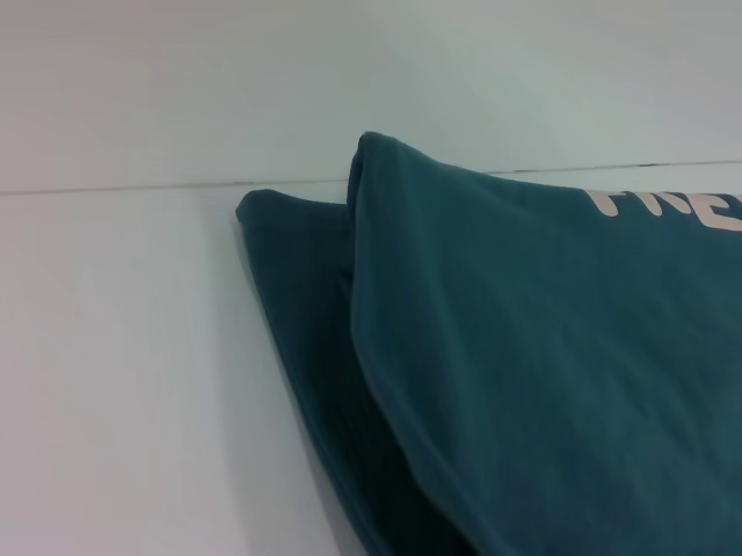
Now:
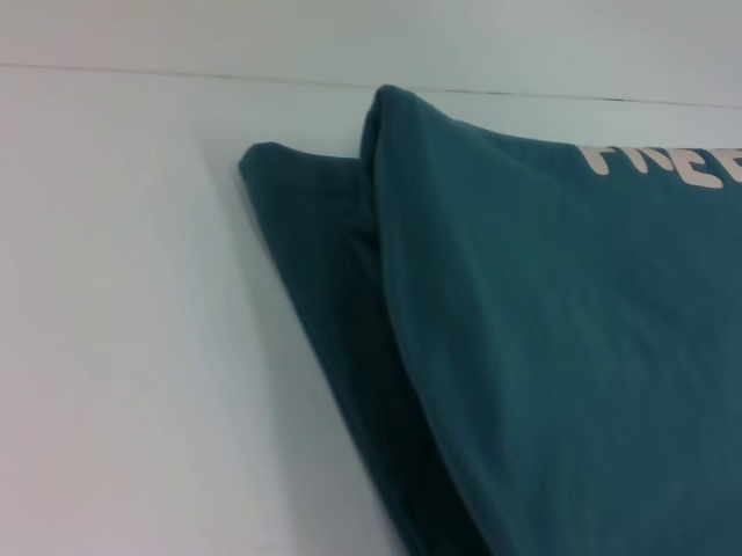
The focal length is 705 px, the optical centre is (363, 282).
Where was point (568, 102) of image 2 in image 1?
[599, 174]
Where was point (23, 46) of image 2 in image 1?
[34, 171]
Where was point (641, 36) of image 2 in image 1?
[670, 93]
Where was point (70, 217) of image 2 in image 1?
[78, 358]
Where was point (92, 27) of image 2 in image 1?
[104, 143]
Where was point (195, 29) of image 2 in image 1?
[209, 135]
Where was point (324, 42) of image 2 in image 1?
[340, 134]
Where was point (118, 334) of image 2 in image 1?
[127, 491]
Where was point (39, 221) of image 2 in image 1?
[46, 366]
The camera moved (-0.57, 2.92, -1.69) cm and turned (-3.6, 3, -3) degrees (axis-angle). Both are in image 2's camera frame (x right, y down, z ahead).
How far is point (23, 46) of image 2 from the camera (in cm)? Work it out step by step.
Same point in image 1: (34, 171)
Lens distortion: small
Without the rotation = (34, 171) rotated by (3.6, -3, 3) degrees = (-9, 103)
Parallax in y = 103 − 46 = 57 px
Pixels from centre = 103 − 282 = -179 px
Depth = (focal length × move down − pixels from centre × move ahead) ÷ parallax = (705 × 2.92 − (-179) × (-1.69)) ÷ 57 = (2058.6 − 302.51) ÷ 57 = 1756.09 ÷ 57 = 30.8 cm
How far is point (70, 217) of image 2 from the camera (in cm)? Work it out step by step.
Same point in image 1: (78, 358)
Lens distortion: small
Without the rotation = (78, 358) rotated by (3.6, -3, 3) degrees = (33, 298)
Parallax in y = 298 − 217 = 81 px
Pixels from centre = 298 − 282 = 16 px
Depth = (focal length × move down − pixels from centre × move ahead) ÷ parallax = (705 × 2.92 − 16 × (-1.69)) ÷ 81 = (2058.6 − (-27.04)) ÷ 81 = 2085.64 ÷ 81 = 25.7 cm
